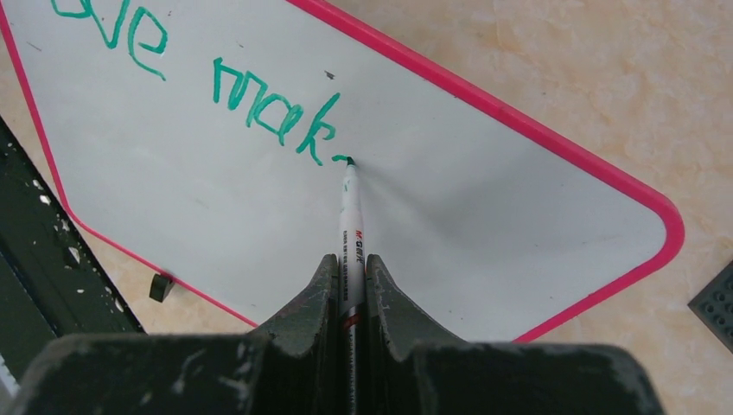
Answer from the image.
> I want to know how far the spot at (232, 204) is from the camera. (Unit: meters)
Its depth is about 0.237m.
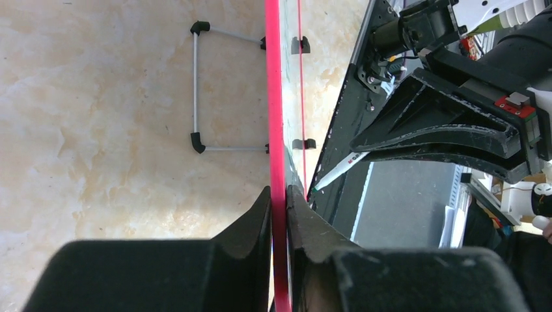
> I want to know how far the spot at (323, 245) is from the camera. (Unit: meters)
Its depth is about 0.074m.
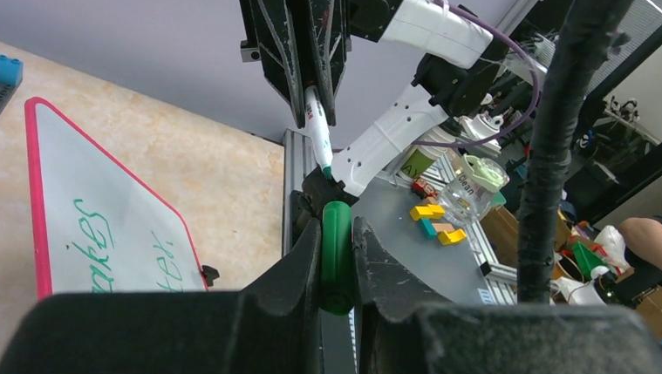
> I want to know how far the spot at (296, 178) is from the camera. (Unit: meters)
Its depth is about 0.815m.
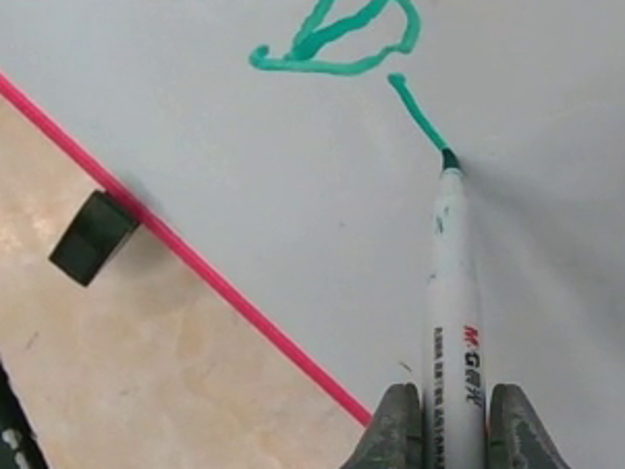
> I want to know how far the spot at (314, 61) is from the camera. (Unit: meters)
Its depth is about 0.187m.
